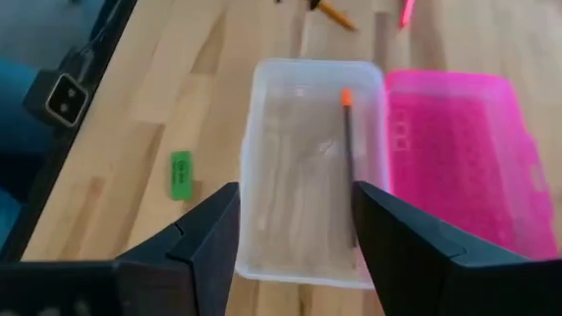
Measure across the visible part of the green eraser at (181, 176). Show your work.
Real span ≈ 5.1 cm
Opposite edges: (181, 151), (181, 199)
Span in the image = 199 - 151 = 48 px
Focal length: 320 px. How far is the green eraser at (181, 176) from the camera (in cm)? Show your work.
Distance from the camera = focal length × real span / span in the image = 320 × 5.1 / 48 = 34.0 cm
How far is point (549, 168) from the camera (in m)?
0.322
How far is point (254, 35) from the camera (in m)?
0.400
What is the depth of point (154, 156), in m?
0.334
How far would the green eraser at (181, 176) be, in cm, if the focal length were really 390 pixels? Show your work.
Distance from the camera = focal length × real span / span in the image = 390 × 5.1 / 48 = 41.4 cm
